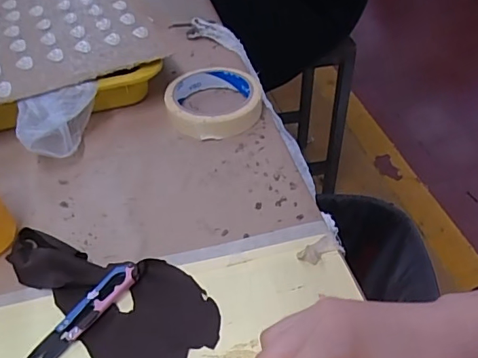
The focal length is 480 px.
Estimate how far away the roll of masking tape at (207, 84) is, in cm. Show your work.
Edge pixels: (164, 104), (262, 104)
True span ≈ 10.1 cm
Apparent span = 262 − 164 = 98 px
Depth = focal length × true span / apparent span = 480 × 10.1 / 98 = 49.5 cm
